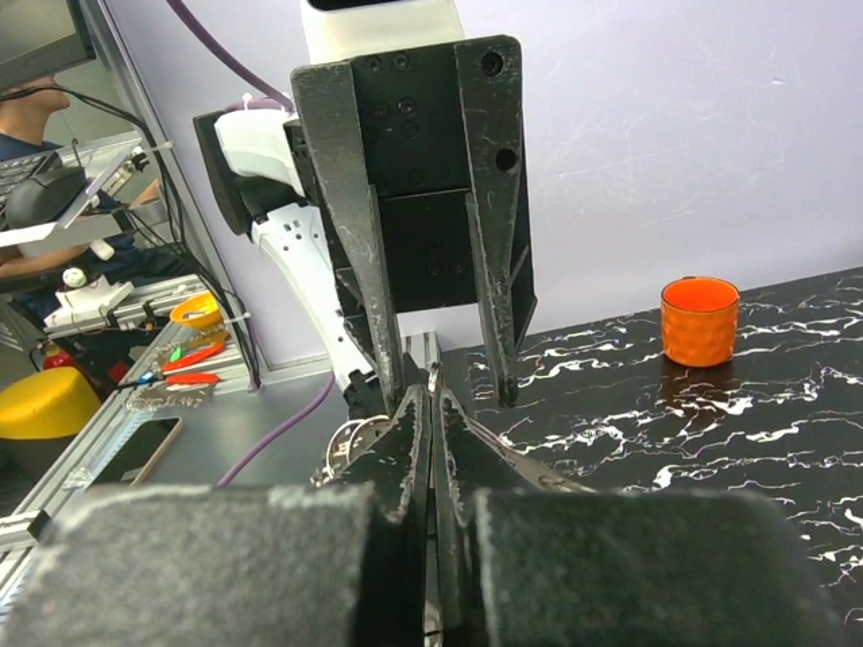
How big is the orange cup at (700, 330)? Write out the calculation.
Actual span ~ 11.3 cm
Endpoints: (700, 278), (700, 367)
Span in pixels = 367 - 278 = 89 px
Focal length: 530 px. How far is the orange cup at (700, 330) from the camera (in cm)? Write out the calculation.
Distance from the camera = focal length * actual span / span in pixels = 530 * 11.3 / 89 = 67.3 cm
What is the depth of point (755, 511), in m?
0.033
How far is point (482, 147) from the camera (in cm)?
17.7
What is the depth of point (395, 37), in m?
0.190
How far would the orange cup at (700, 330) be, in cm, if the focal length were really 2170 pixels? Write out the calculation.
Distance from the camera = focal length * actual span / span in pixels = 2170 * 11.3 / 89 = 275.5 cm
